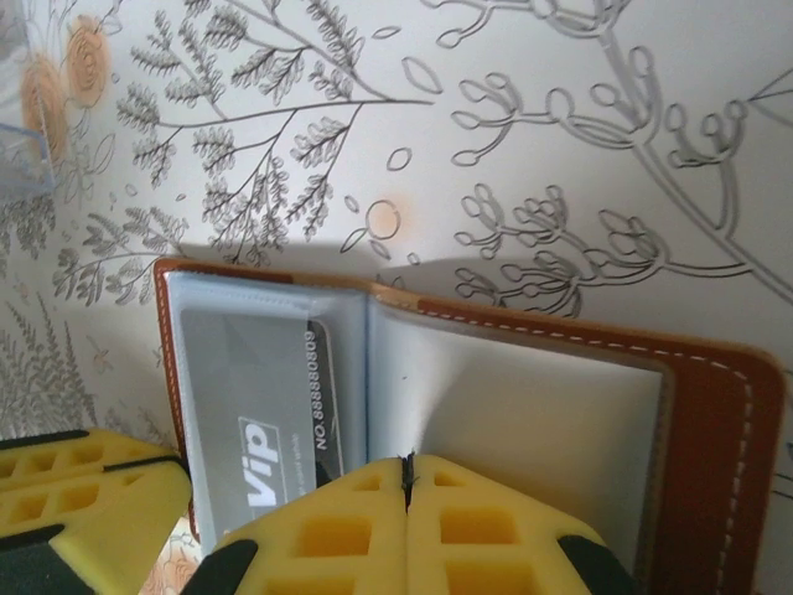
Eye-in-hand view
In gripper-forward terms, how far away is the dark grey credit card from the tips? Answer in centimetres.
1.2

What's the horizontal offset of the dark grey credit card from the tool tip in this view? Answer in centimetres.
left: 1.7

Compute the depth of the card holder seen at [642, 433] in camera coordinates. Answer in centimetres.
7.2

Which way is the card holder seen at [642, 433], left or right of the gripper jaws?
right

